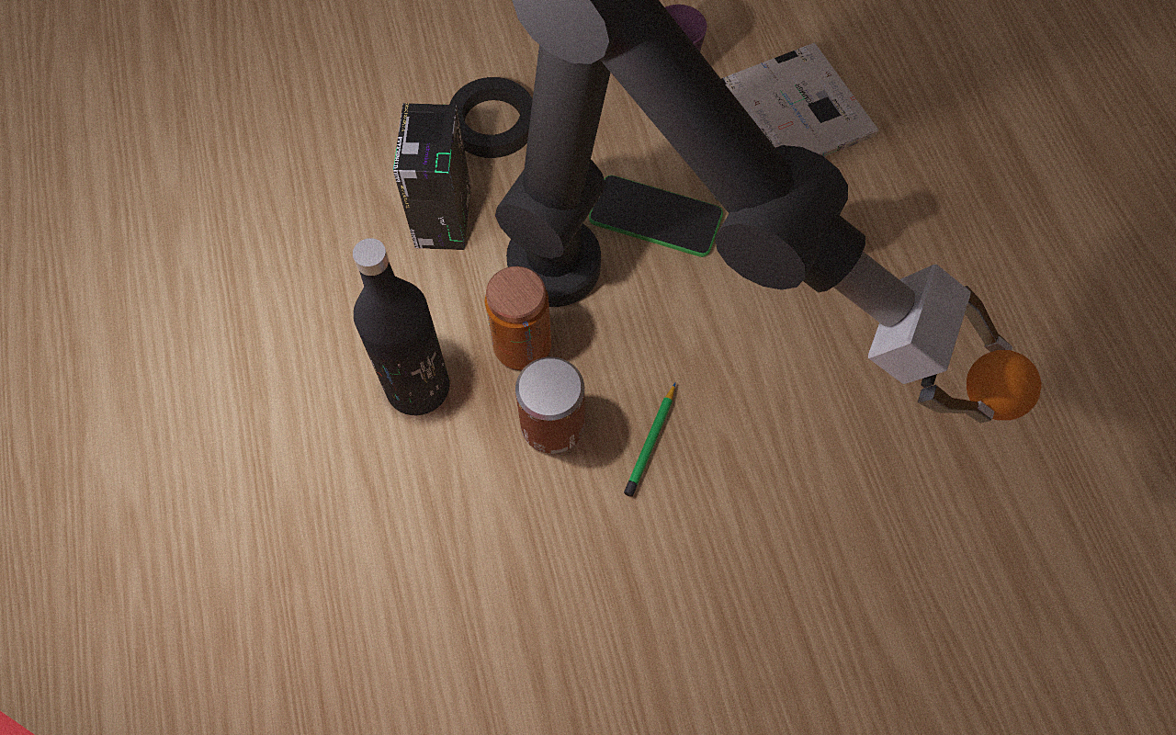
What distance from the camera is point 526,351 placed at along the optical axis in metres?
1.181

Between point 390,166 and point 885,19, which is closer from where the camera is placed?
point 390,166

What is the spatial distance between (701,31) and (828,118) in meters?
0.203

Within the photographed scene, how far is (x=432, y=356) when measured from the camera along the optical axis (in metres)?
1.109

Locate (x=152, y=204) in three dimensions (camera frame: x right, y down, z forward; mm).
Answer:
(-558, -209, 1328)

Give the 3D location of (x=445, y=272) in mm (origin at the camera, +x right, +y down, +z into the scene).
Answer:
(-177, -118, 1286)

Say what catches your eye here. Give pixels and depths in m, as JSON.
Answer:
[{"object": "phone", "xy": [657, 216], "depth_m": 1.312}, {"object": "can", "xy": [550, 404], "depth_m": 1.092}]

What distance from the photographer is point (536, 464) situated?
3.870 feet

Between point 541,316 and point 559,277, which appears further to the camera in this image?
point 559,277

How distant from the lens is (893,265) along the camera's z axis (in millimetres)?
1292

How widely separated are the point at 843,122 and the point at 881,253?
7.73 inches

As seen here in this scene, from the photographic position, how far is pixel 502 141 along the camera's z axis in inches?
52.78

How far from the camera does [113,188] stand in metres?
1.338

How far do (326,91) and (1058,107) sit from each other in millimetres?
990

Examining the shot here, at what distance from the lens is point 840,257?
0.917 m

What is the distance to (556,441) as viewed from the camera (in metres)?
1.146

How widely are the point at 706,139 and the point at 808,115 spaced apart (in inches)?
22.25

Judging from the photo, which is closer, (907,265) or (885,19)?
(907,265)
